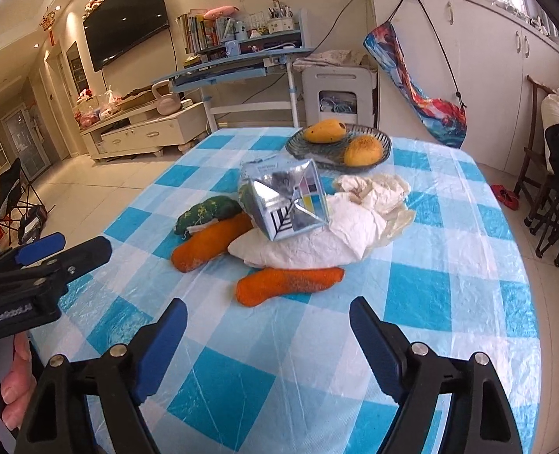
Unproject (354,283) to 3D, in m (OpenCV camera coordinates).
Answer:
(0.056, 0.041, 0.169)

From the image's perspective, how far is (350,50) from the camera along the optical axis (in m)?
0.96

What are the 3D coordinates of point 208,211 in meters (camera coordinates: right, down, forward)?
(-0.064, -0.015, 0.210)

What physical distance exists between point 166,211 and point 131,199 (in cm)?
117.1

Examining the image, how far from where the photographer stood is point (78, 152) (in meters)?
2.64

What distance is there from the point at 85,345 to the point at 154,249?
12.2 cm

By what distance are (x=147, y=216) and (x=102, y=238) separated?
0.15 m

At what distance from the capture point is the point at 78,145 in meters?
2.56

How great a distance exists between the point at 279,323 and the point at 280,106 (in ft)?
4.25

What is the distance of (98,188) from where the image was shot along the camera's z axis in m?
1.45

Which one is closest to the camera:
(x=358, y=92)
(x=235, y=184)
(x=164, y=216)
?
(x=164, y=216)

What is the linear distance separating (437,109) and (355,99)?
0.41 m

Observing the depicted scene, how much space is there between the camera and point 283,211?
14.7 cm

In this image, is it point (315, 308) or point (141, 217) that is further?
point (141, 217)

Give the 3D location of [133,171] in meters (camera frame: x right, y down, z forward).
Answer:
(-1.066, -0.424, 1.500)

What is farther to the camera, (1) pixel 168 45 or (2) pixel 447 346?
(1) pixel 168 45

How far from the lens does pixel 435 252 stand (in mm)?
175

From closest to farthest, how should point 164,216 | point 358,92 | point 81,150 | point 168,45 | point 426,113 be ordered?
point 164,216 → point 426,113 → point 358,92 → point 168,45 → point 81,150

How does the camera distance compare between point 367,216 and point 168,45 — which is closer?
point 367,216

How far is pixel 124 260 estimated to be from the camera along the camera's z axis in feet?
0.70

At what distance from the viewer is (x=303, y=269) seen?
6.33 inches

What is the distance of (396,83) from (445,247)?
0.98 meters

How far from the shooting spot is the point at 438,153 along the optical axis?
0.30 metres
